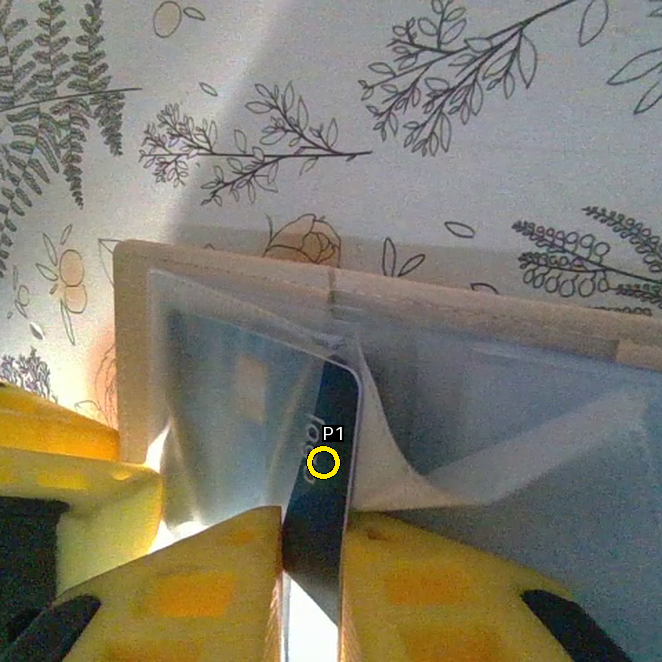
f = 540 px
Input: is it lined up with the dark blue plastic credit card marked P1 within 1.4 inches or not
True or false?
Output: True.
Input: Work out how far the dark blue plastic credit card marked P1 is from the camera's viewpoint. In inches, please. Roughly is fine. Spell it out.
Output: Three inches.
